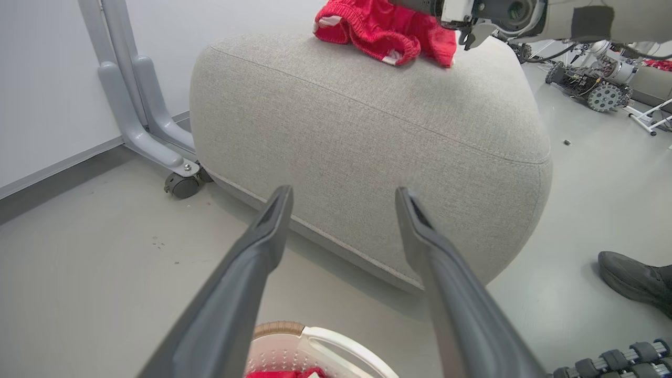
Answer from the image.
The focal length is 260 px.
1. Given 1.2 metres, is the point at (586, 300) nearer the camera than that? Reply YES or NO.
YES.
2. Tell which is farther away: the point at (430, 132) or the point at (582, 191).
The point at (582, 191).
3. Camera-wise, the point at (566, 329) or the point at (600, 32), which is closer?
The point at (600, 32).
